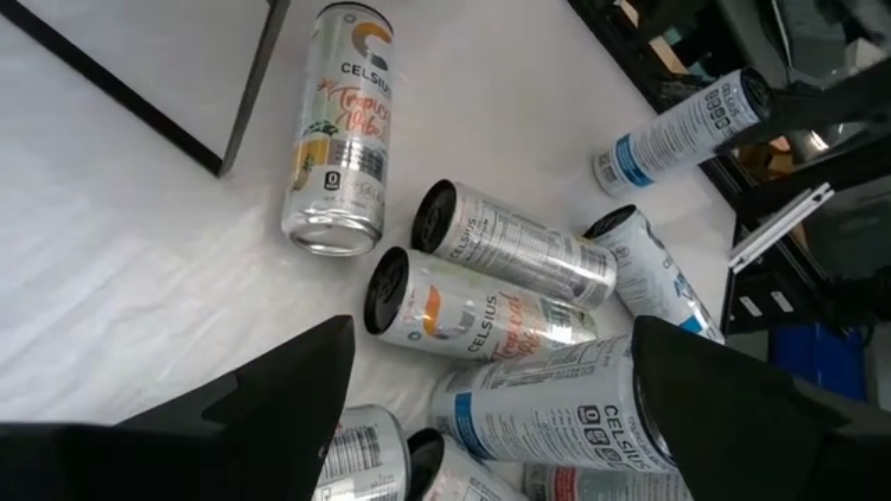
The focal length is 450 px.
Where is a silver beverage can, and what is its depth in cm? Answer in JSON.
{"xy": [673, 145], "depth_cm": 40.5}
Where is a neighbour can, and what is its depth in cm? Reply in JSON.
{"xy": [443, 311], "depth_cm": 26.1}
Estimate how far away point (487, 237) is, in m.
0.294
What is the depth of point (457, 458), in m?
0.243
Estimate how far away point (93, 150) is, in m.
0.235
